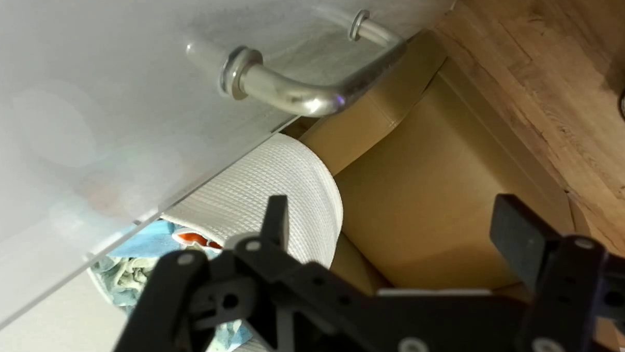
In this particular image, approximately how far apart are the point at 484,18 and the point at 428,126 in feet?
1.76

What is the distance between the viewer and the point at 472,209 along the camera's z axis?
3.092ft

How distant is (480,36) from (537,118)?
1.127 ft

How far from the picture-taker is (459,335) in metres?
0.08

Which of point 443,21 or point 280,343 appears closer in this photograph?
point 280,343

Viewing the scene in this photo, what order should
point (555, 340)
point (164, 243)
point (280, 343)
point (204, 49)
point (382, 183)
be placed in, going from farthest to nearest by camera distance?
1. point (382, 183)
2. point (164, 243)
3. point (204, 49)
4. point (280, 343)
5. point (555, 340)

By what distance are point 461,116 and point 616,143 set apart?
0.66 meters

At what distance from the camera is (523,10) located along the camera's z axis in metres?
1.13

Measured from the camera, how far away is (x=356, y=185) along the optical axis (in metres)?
1.07

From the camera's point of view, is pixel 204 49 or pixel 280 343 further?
pixel 204 49

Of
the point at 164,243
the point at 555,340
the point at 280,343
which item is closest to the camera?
the point at 555,340

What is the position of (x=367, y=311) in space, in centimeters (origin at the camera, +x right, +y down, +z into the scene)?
(1.2, 2.9, 8.2)

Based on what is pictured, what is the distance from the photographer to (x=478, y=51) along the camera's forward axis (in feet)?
4.07

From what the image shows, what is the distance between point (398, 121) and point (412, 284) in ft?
2.08

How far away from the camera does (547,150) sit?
130.3 cm

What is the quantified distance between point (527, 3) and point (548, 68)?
0.21 m

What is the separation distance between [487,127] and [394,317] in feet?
3.48

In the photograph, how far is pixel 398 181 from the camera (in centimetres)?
100.0

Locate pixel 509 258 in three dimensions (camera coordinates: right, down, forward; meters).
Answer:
(0.077, 0.032, 0.146)

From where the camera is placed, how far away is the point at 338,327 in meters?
0.08

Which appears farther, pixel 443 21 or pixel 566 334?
pixel 443 21

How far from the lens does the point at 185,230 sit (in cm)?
52.2

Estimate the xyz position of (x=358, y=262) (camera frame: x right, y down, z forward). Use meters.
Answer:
(0.144, 0.270, 1.181)
